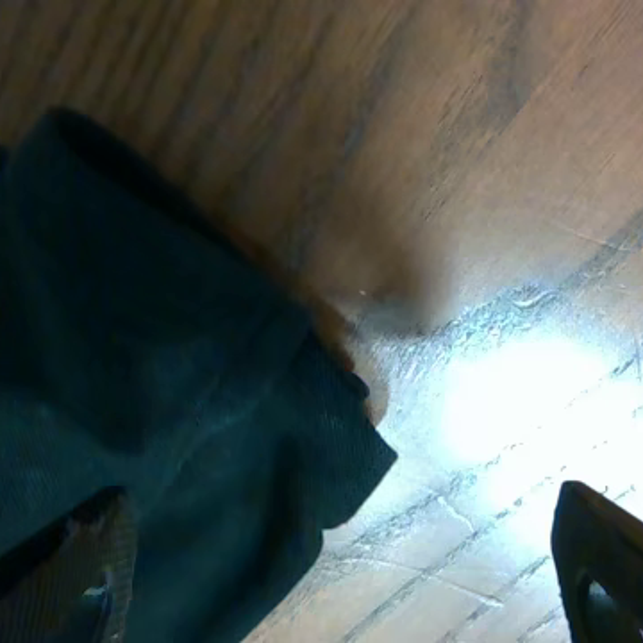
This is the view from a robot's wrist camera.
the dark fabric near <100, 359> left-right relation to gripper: left
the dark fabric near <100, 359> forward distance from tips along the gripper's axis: 4 cm
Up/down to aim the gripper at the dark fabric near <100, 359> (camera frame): up
